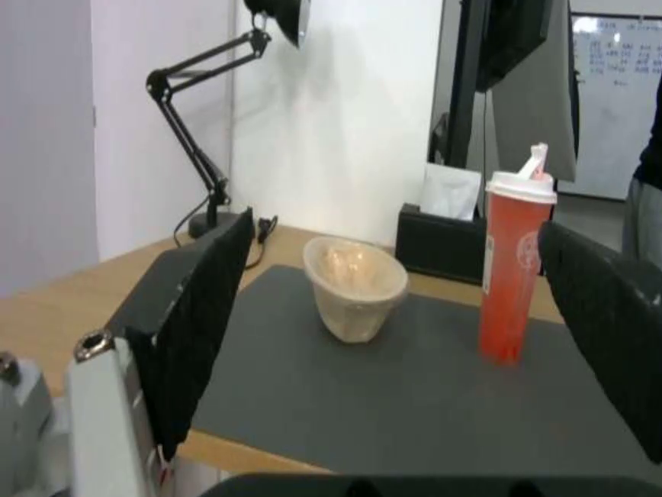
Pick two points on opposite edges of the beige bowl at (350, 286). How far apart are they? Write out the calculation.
Actual size ≈ 14.4 cm
Endpoints: (303, 251), (387, 314)
Size in the image = √((387 − 303)² + (314 − 251)²) = 105 px
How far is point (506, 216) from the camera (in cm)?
46.2
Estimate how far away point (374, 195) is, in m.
0.95
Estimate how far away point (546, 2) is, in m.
0.81
